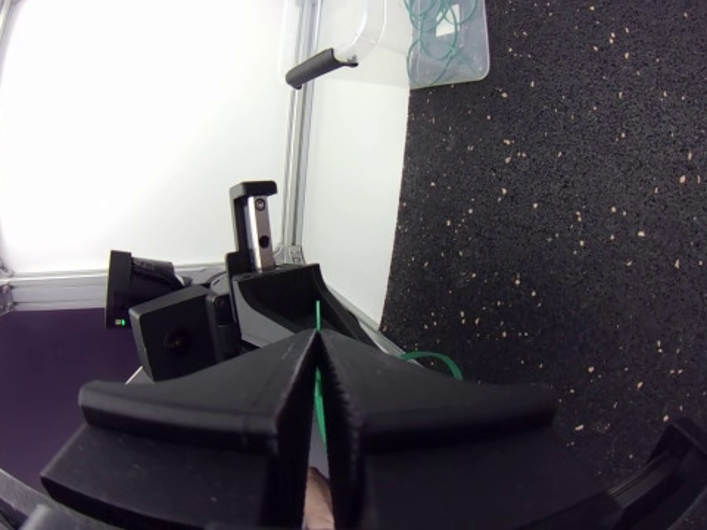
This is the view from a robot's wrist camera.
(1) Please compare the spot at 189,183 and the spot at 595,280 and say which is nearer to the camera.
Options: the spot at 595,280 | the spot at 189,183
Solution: the spot at 595,280
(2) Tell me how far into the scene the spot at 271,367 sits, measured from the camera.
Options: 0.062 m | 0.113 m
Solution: 0.062 m
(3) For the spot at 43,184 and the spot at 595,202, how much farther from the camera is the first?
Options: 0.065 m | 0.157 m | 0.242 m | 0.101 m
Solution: 0.242 m
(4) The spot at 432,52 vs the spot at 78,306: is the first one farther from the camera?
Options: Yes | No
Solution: No
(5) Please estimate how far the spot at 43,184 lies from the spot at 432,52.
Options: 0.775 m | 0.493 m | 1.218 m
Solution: 0.775 m
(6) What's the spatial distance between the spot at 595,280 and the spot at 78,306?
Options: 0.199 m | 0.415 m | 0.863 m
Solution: 0.863 m
